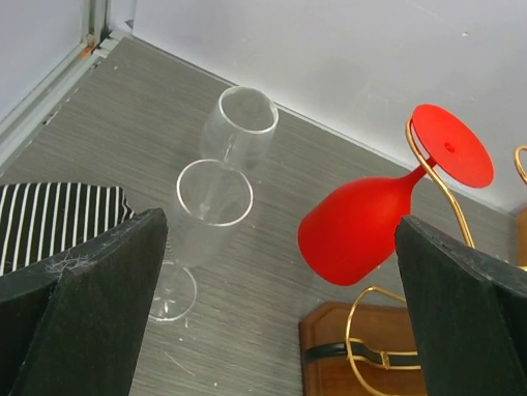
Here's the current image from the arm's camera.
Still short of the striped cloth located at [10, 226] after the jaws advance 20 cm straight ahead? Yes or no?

No

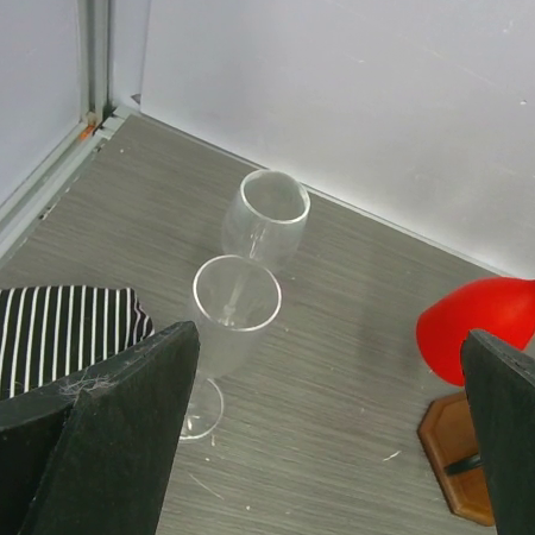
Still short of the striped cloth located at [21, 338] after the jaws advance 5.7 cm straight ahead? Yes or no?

Yes

